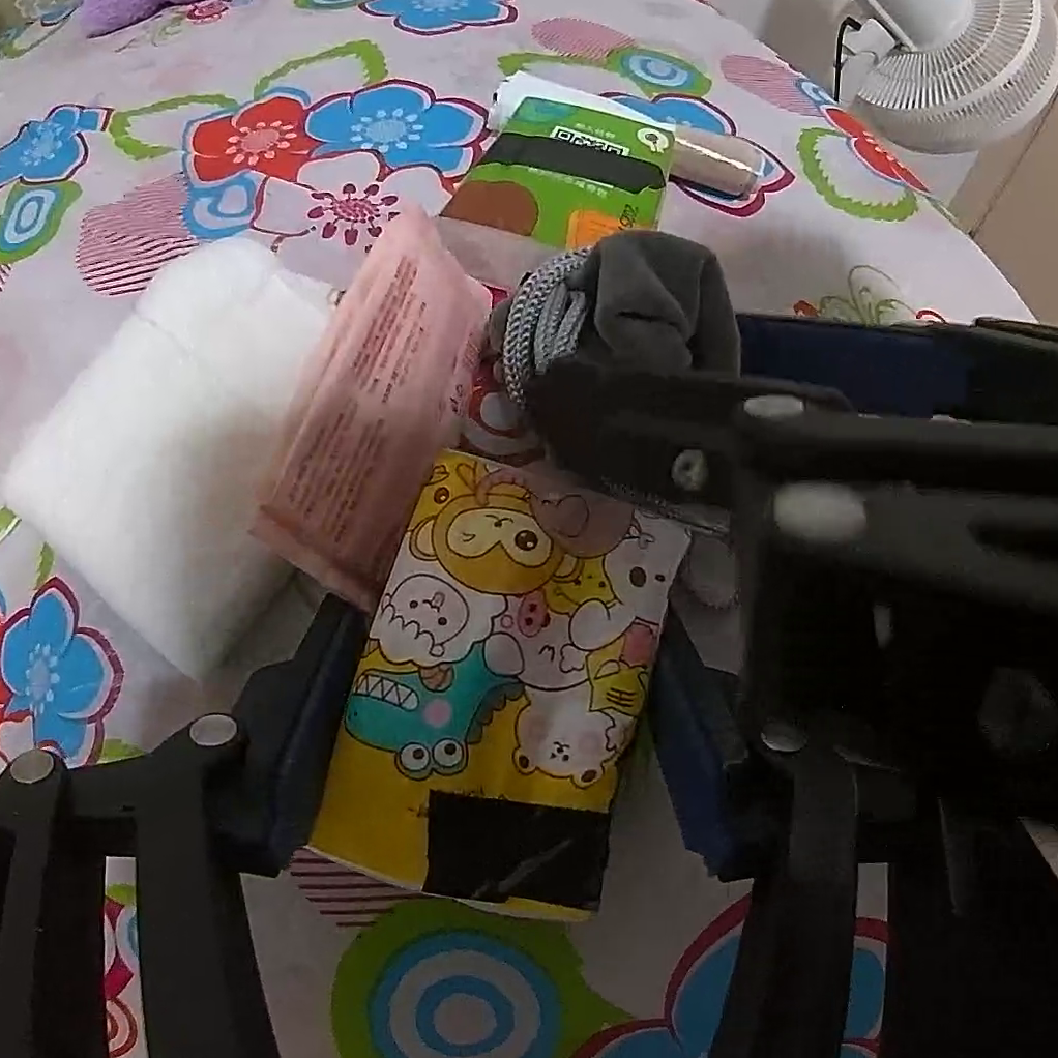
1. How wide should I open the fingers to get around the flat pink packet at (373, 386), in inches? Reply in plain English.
Width-wise, the flat pink packet at (373, 386) comes in at 1.3 in.
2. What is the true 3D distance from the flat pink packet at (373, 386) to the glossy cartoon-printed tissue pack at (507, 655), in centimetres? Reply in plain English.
The direct distance between the flat pink packet at (373, 386) and the glossy cartoon-printed tissue pack at (507, 655) works out to 6.1 cm.
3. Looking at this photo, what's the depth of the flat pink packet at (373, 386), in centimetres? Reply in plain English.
From the viewpoint of this photo, the flat pink packet at (373, 386) is 12.9 cm away.
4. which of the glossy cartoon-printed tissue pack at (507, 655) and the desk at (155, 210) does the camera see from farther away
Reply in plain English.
In this photo, of the glossy cartoon-printed tissue pack at (507, 655) and the desk at (155, 210), the more distant one is the desk.
